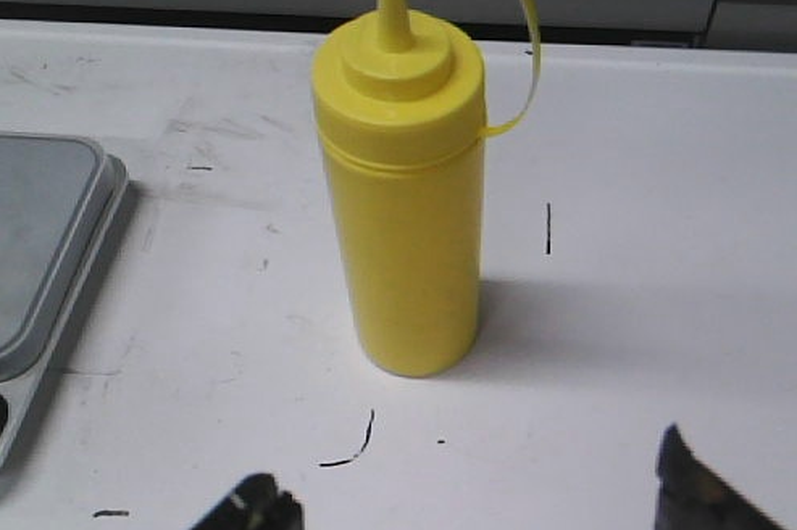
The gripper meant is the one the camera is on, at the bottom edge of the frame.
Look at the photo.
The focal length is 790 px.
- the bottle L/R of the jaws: Left.
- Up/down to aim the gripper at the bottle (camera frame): Up.
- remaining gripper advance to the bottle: 17 cm.
